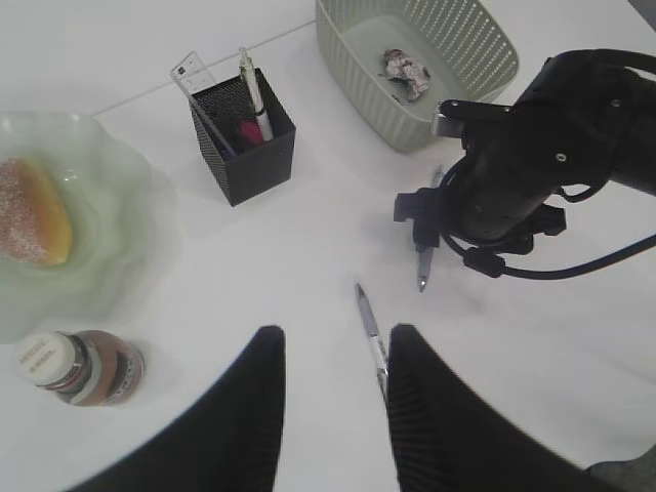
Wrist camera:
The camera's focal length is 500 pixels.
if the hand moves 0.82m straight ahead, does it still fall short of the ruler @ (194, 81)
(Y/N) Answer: N
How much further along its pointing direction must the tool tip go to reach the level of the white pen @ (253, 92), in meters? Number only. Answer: 0.374
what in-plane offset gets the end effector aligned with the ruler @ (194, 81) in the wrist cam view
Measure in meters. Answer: 0.121 to the left / 0.035 up
